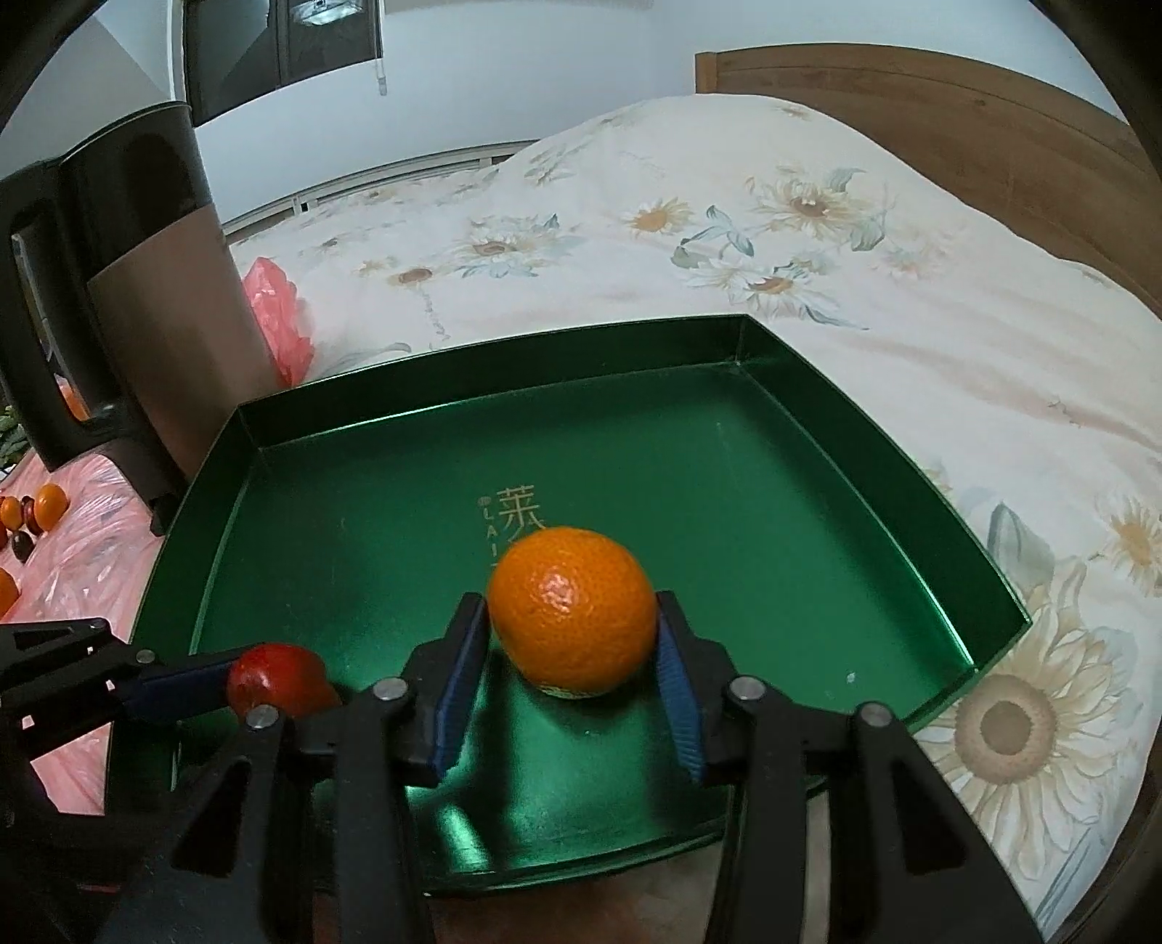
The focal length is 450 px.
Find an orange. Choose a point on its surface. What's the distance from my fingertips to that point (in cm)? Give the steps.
Where the fingertips would meet: at (572, 610), depth ≈ 12.9 cm
Orange: at (571, 597), depth ≈ 9.5 cm
Ahead = object depth − fingertip depth = 9.5 − 12.9 = -3.4 cm
Right of the fingertips ≈ -0.1 cm
Down from the fingertips ≈ -1.2 cm
Total distance = √(ahead² + right² + down²) = √((-3.4)² + (-0.1)² + (-1.2)²) = 3.6 cm
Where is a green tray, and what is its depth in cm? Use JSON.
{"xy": [336, 522], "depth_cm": 17.2}
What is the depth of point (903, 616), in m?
0.126
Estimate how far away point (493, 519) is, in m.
0.170
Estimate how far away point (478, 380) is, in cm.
22.6
